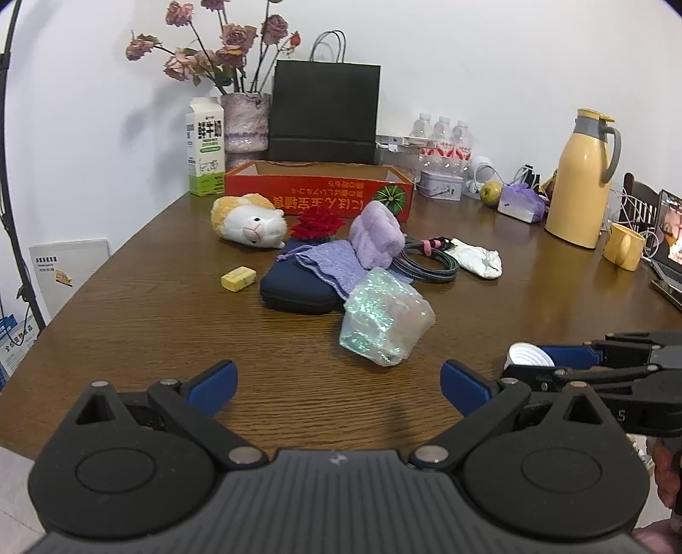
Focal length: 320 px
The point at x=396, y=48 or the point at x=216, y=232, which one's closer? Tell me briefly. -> The point at x=216, y=232 is closer to the camera.
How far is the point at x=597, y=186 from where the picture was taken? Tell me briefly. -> That's 0.49 meters.
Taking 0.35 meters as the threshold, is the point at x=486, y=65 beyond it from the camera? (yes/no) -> yes
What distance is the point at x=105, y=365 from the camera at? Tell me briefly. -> I'd say 0.19 meters.
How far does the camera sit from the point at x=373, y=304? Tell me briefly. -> Roughly 0.21 meters.
